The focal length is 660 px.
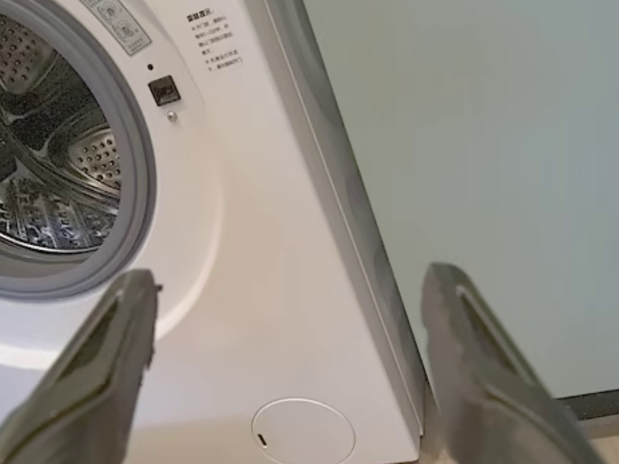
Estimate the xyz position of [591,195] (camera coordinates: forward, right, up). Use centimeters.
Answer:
(54.2, 23.0, 2.9)

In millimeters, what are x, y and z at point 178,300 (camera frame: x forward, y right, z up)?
(660, -133, -69)

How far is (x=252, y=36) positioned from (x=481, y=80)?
0.18 m

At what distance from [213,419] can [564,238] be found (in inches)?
16.14

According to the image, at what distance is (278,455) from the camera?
2.432ft

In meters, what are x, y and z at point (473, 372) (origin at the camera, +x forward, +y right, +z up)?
(0.082, 0.020, -0.017)

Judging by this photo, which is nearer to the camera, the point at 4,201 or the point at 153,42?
the point at 153,42

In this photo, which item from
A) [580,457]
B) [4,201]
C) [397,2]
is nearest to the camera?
[580,457]

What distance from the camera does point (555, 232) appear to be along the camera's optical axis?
0.56m

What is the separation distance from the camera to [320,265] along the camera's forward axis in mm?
597

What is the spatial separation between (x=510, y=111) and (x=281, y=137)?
181mm

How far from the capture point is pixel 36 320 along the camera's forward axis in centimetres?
70.0

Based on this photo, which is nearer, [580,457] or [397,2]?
[580,457]

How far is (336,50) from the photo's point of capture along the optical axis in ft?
1.62

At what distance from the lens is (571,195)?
544mm

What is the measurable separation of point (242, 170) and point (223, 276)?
0.12 m

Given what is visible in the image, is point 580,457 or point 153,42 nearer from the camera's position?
point 580,457

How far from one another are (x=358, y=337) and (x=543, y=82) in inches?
11.39

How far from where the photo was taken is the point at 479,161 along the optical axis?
0.53m

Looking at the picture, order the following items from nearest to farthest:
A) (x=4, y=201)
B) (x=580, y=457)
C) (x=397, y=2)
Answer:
1. (x=580, y=457)
2. (x=397, y=2)
3. (x=4, y=201)

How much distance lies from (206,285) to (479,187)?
0.27 meters

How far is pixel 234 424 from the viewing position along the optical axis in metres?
0.72

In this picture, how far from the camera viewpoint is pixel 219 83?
1.680 ft
